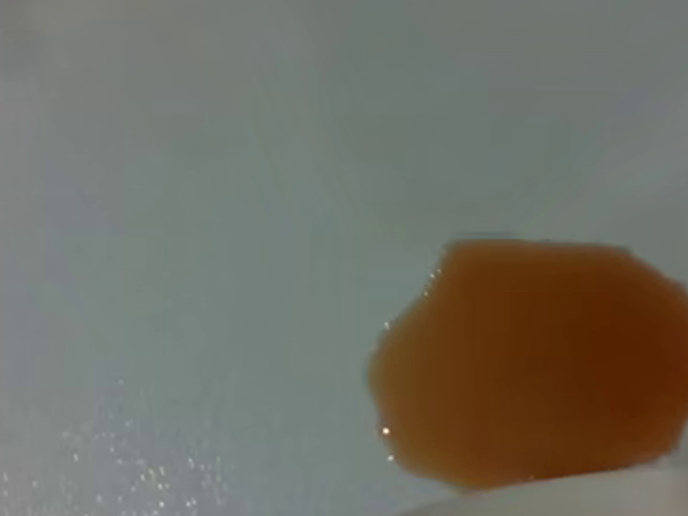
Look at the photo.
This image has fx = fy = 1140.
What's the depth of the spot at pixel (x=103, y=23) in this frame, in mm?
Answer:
Maybe 225 mm.
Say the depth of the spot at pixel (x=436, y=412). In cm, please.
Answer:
The camera is 20.8 cm from the spot at pixel (x=436, y=412).
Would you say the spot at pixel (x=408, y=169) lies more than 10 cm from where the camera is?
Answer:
Yes.
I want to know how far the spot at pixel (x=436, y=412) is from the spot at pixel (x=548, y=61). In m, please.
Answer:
roughly 0.070 m
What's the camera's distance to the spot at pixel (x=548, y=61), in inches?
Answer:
Close to 8.7 in.
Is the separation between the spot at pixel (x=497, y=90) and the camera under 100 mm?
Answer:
No.
